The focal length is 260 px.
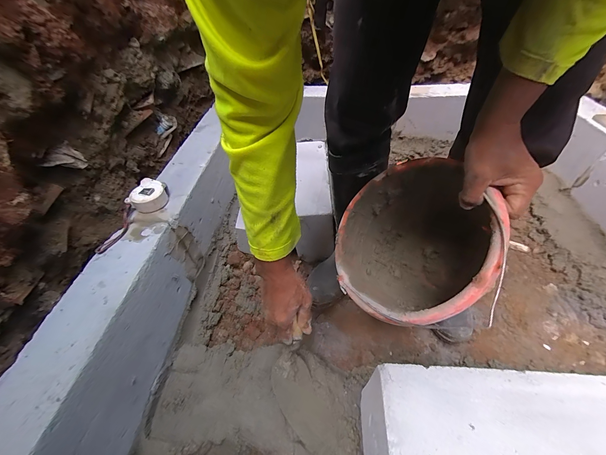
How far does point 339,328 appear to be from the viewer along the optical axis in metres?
0.60

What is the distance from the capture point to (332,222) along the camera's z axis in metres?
0.60

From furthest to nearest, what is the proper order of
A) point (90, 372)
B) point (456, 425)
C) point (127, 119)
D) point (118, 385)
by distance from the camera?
point (127, 119) → point (118, 385) → point (90, 372) → point (456, 425)

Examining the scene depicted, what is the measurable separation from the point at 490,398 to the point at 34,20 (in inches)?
31.98

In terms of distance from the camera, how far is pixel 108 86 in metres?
0.58

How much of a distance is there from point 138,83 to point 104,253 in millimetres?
478

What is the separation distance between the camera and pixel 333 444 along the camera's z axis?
1.320 feet

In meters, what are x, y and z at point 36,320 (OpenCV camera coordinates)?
(-0.465, 0.162, 0.452)

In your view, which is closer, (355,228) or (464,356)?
(355,228)

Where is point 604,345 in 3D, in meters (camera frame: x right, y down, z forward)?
(0.642, 0.252, 0.562)

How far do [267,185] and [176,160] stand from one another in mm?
462

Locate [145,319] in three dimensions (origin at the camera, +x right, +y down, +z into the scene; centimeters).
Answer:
(-26.9, 15.7, 44.3)

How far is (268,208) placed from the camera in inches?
13.20

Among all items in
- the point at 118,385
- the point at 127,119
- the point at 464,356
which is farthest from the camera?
the point at 127,119

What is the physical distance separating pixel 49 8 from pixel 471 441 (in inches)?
33.30

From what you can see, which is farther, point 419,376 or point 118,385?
point 118,385

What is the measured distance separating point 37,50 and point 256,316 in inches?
24.15

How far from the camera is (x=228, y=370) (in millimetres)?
505

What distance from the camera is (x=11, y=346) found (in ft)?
1.38

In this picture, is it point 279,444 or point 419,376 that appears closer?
point 419,376

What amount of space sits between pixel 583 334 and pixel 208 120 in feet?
3.62

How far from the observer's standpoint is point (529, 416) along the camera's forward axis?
27.6 cm

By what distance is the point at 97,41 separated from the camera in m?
0.54
